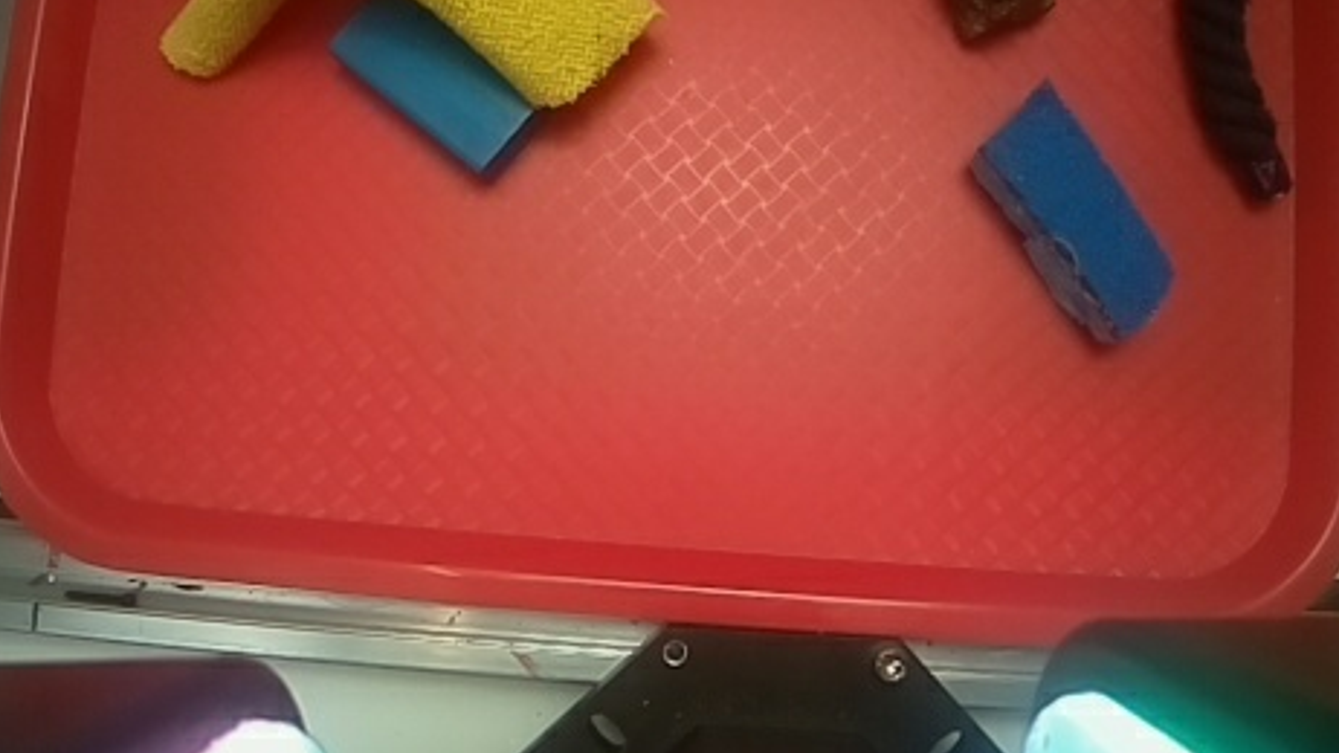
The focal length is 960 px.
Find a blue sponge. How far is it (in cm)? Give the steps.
Location: (1076, 207)
Opposite edges: (1006, 119), (1144, 326)
Size in pixels = sqrt((1144 - 1006)**2 + (326 - 119)**2) = 249 px
Physical size ~ 7.0 cm
Depth = focal length * physical size / size in pixels = 960 * 7.0 / 249 = 27.0 cm
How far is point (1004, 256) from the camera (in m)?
0.287
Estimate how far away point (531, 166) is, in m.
0.291
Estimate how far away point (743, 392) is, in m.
0.286
